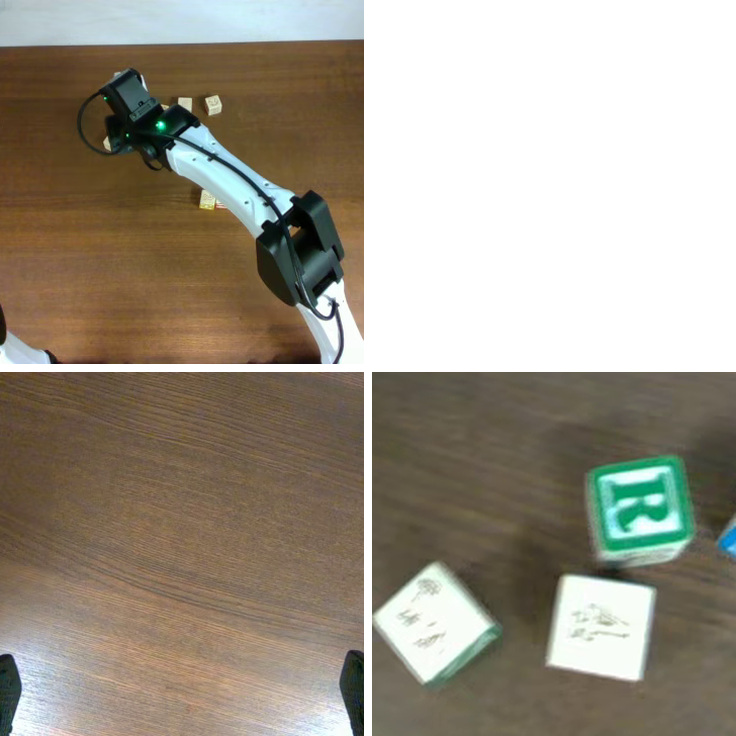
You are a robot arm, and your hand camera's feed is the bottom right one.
Q: How far would I have to move to get from the plain pale cube near <604, 629> to the spot at <408, 524> in a straight line in centimetres? Roughly is fine. Leave out the unit.
A: 9
Q: Tell me how far into the scene the spot at <652, 498> sits, measured from the camera. Measure in centimetres. Roughly is fine. Leave out the unit.
A: 20
Q: I'd like the distance from the camera to the plain pale cube near <604, 629>. Measure in centimetres. Roughly is fine. Leave out the unit.
A: 19
Q: Figure out whether the tilted cube near <436, 622> or the spot at <408, 524> is nearer the camera.
A: tilted cube near <436, 622>
Q: Where along the depth axis is the spot at <726, 498>, counting from the camera in centimetres? Roughly is fine. Leave out the unit.
A: 23
Q: Measured from the camera, is the spot at <721, 560> farther than the spot at <448, 666>? True or false?
A: True
